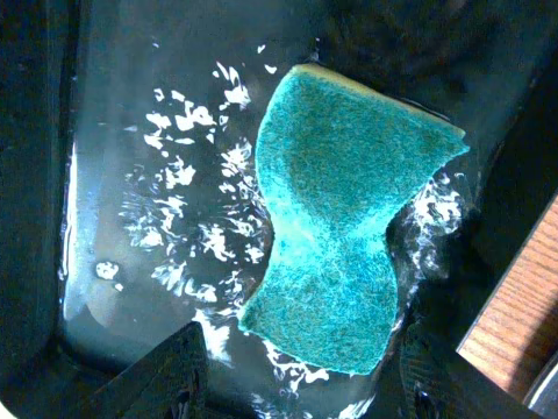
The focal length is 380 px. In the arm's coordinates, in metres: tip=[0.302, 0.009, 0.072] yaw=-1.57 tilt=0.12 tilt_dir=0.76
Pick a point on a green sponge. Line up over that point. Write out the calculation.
Green sponge: at (353, 149)
Where the gripper would land: (313, 248)
Gap right in the image ≈ 0.013 m
Gap up in the image ≈ 0.039 m
Image right, in the arm's axes = (cos(yaw), sin(yaw)) = (cos(-1.57), sin(-1.57)) = (0.001, -1.000)
Image up, in the arm's axes = (-sin(yaw), cos(yaw)) = (1.000, 0.001)
Move = gap right × image right + gap up × image up = 0.013 × (0.001, -1.000) + 0.039 × (1.000, 0.001) = (0.039, -0.013) m
Target = tip + move = (0.302, 0.009) + (0.039, -0.013) = (0.341, -0.004) m
Length of the move = √(0.039² + (-0.013)²) = 0.041 m
Lined up already (within 0.02 m)? 0.041 ≥ 0.02, so no
